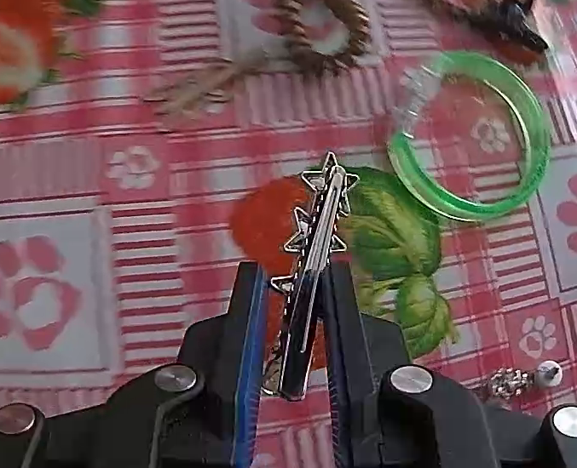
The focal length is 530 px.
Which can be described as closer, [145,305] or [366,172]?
[145,305]

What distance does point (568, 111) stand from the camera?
235 millimetres

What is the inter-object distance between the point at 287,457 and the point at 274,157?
0.119 meters

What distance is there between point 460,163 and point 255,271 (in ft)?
0.474

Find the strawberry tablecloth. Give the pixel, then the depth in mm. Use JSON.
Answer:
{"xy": [36, 106], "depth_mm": 203}

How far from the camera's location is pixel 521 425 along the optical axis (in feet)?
0.234

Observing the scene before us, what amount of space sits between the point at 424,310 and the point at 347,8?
0.134m

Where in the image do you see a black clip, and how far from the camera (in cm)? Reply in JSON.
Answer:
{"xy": [517, 21], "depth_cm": 22.7}

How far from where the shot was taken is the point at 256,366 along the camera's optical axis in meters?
0.088

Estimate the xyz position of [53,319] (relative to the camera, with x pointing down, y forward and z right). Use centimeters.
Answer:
(3.6, 18.7, -9.0)

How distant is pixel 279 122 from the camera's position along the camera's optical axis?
0.216 metres

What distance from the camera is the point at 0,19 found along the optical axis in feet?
0.685

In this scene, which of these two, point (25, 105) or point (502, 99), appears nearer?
point (25, 105)

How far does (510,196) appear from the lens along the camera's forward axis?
215mm

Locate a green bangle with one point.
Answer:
(470, 136)

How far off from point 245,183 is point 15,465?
0.159m

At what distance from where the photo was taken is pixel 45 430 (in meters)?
0.068

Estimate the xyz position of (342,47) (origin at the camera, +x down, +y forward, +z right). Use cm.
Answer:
(-8.4, 22.6, 2.4)

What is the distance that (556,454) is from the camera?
61 mm

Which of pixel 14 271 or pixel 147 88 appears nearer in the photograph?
pixel 14 271
